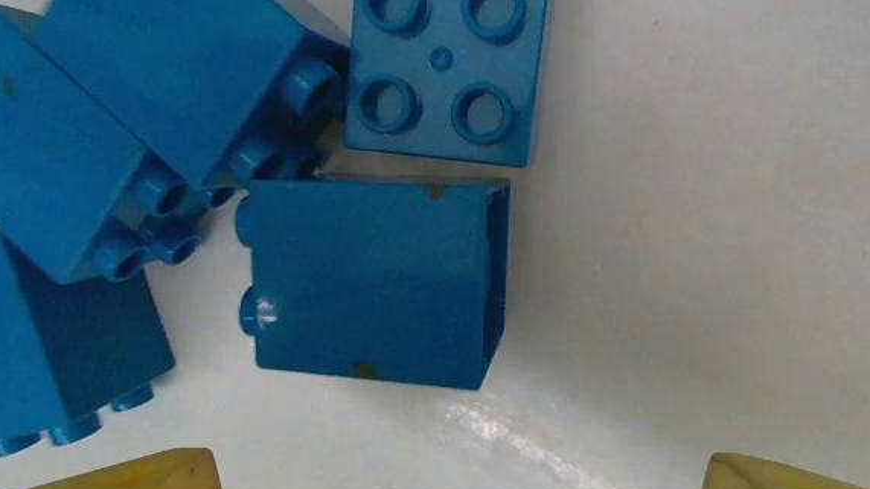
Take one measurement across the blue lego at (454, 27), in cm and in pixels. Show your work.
Physical span: about 3.1 cm
Edge pixels: (354, 20), (544, 34)
Span in the image = sqrt((544 - 354)^2 + (34 - 20)^2) = 191 px
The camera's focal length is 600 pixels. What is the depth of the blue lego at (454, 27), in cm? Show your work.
Distance from the camera = focal length * physical span / span in the image = 600 * 3.1 / 191 = 9.7 cm
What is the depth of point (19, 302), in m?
0.108
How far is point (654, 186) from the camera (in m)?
0.112
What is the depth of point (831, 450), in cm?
11.4
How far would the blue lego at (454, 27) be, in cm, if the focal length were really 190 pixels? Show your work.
Distance from the camera = focal length * physical span / span in the image = 190 * 3.1 / 191 = 3.1 cm
